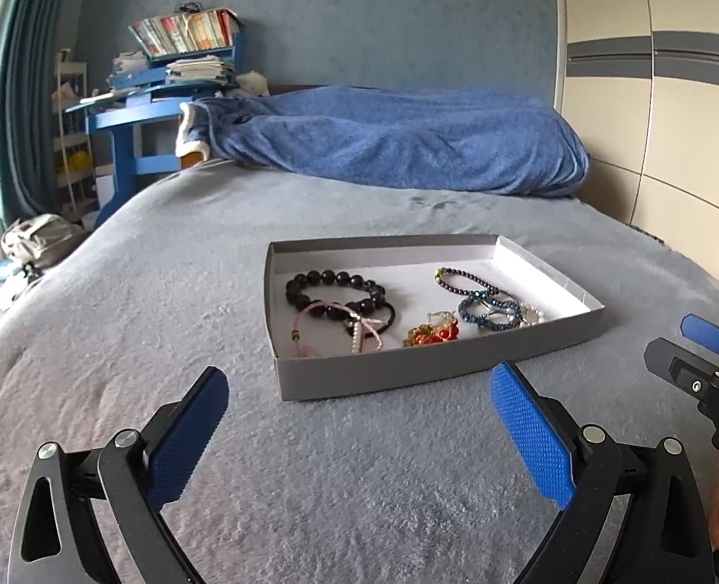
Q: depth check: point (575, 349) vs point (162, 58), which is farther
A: Point (162, 58)
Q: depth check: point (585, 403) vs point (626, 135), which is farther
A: Point (626, 135)
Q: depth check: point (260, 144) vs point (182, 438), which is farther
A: Point (260, 144)
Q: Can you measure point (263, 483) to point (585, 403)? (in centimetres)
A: 22.3 cm
